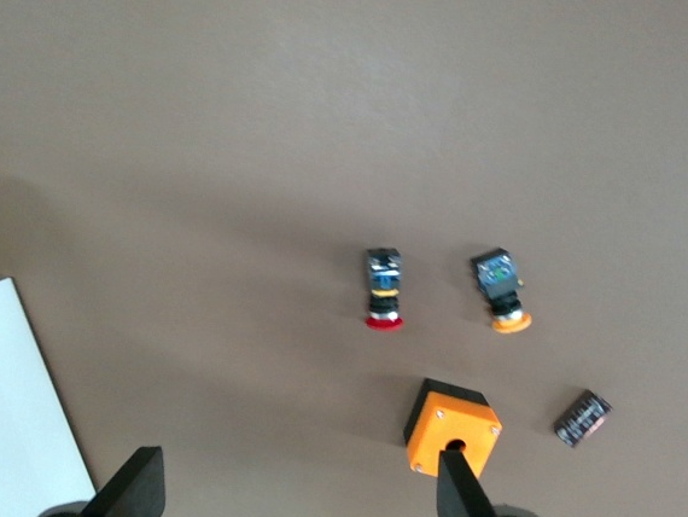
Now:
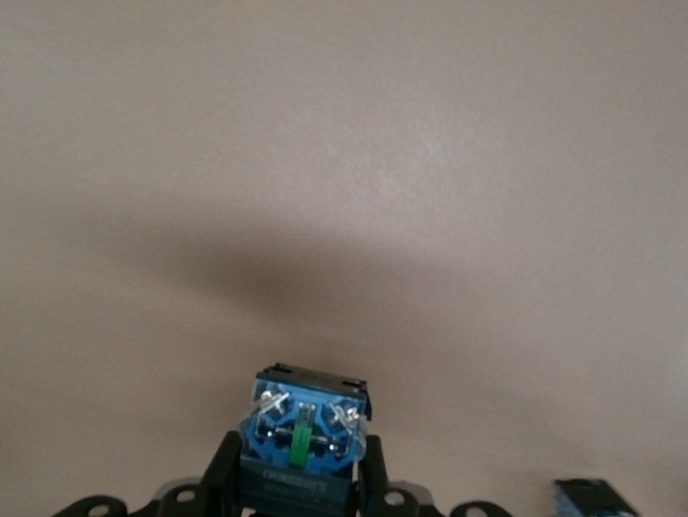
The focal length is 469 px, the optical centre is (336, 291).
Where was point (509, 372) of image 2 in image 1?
[335, 182]
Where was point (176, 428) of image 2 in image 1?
[147, 217]
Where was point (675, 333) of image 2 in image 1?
[429, 158]
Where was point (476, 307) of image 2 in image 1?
[313, 142]
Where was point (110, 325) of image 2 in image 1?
[106, 154]
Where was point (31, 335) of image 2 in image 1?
[61, 160]
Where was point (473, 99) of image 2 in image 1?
[304, 17]
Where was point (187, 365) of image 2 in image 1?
[151, 178]
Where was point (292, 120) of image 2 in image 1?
[202, 29]
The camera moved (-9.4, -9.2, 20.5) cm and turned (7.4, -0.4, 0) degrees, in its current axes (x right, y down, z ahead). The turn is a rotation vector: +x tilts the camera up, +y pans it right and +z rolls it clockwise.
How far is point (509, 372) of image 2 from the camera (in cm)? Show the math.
In image 1: (335, 182)
Lens distortion: small
Corrected for the turn = (335, 182) rotated by (-7.4, 0.4, 0) degrees = (338, 244)
Shift in x = 338 - 509 = -171 px
Pixels from centre = 338 - 336 = 2 px
Depth = (focal length * move right - pixels from centre * move ahead) / shift = (469 * (-9.4) - 2 * 20.5) / (-171) = (-4408.6 - 41) / (-171) = -4449.6 / (-171) = 26.0 cm
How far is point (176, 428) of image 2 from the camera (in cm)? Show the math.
In image 1: (147, 217)
Lens distortion: small
Corrected for the turn = (147, 217) rotated by (-7.4, 0.4, 0) degrees = (153, 278)
Shift in y = 278 - 428 = -150 px
Pixels from centre = 278 - 291 = -13 px
Depth = (focal length * move down - pixels from centre * move ahead) / shift = (469 * (-9.2) - (-13) * 20.5) / (-150) = (-4314.8 - (-266.5)) / (-150) = -4048.3 / (-150) = 27.0 cm
